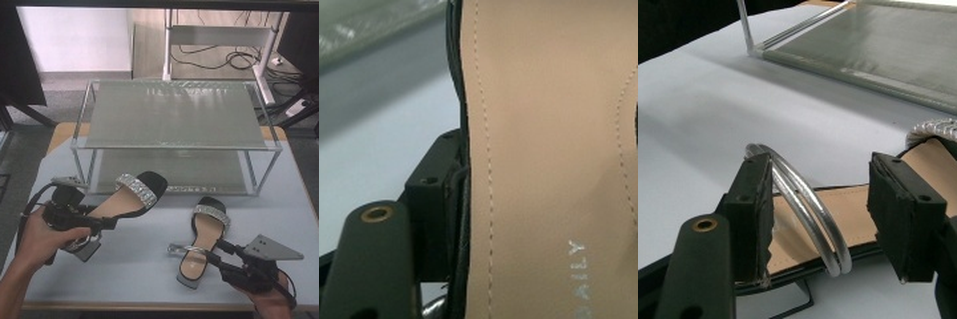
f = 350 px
Is the tan insole at [557, 129] more than 200 millimetres from where the picture was taken? Answer: nope
I'd like to know which is nearer the camera: the spot at pixel [525, 283] or the spot at pixel [391, 6]. Use a full sentence. Answer: Comparing the spot at pixel [525, 283] and the spot at pixel [391, 6], the smaller distance from the camera belongs to the spot at pixel [525, 283].
Tell me how far into the scene the spot at pixel [508, 139] sits, measured from the camera. Give it in millimetres. No need to be exact. Use a full sentence. Answer: The z-distance from the camera to the spot at pixel [508, 139] is 81 millimetres.
Checking: how far is the tan insole at [557, 129] from the spot at pixel [588, 78] (millimetres)? No need to be exact. Use a full sentence. Answer: The 3D distance between the tan insole at [557, 129] and the spot at pixel [588, 78] comes to 16 millimetres.
Depth estimate for the spot at pixel [488, 238], please. Give it in millimetres. No need to be exact. Use a full sentence. Answer: The distance between the lens and the spot at pixel [488, 238] is 75 millimetres.
i need the depth for the spot at pixel [525, 281]
Give it in millimetres. No need to be exact. Use a full sentence. Answer: The photo places the spot at pixel [525, 281] at a depth of 70 millimetres.
Judge whether the spot at pixel [588, 78] lies more than 100 millimetres away from the camera. Answer: nope
What distance separates the spot at pixel [584, 66] from the camera (millimetres)? No need to be exact. Use a full sentence. Answer: The photo places the spot at pixel [584, 66] at a depth of 85 millimetres.
